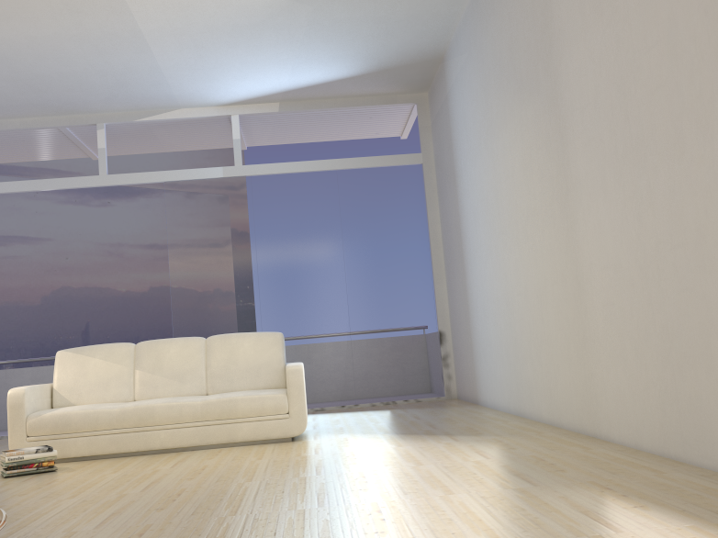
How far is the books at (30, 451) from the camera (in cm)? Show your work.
Edge pixels: (0, 454), (53, 447)
Actual size ≈ 35.2 cm
Size in the image = √((53 - 0)² + (454 - 447)²) = 53 px
Focal length ≈ 810 px
Distance = focal length · actual size / size in the image = 810 · 35.2 / 53 = 538.0 cm
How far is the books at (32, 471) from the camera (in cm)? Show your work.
Edge pixels: (1, 474), (56, 466)
Actual size ≈ 36.8 cm
Size in the image = √((56 - 1)² + (474 - 466)²) = 56 px
Distance = focal length · actual size / size in the image = 810 · 36.8 / 56 = 532.3 cm
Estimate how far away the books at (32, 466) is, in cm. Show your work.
Edge pixels: (4, 468), (54, 463)
Actual size ≈ 33.3 cm
Size in the image = √((54 - 4)² + (468 - 463)²) = 50 px
Distance = focal length · actual size / size in the image = 810 · 33.3 / 50 = 539.5 cm
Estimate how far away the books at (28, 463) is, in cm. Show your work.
Edge pixels: (1, 465), (54, 461)
Actual size ≈ 35.1 cm
Size in the image = √((54 - 1)² + (465 - 461)²) = 53 px
Distance = focal length · actual size / size in the image = 810 · 35.1 / 53 = 536.4 cm
